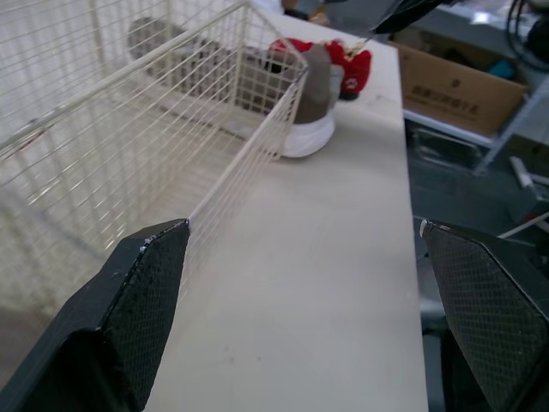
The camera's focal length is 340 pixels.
Operator: Which is nearer to us in this shot, point 289,92 or point 156,326?
Robot: point 156,326
Operator: How far does point 499,364 lie from the point of view of this shot (inches)?
Robot: 2.6 in
Operator: Tell me how far into the scene point 395,288 sits, measured from the camera. Give it in inches.
Robot: 11.1 in
Operator: Taking depth into account, what's the distance between point 449,284 and point 395,288 (inches)?
Robot: 8.3 in
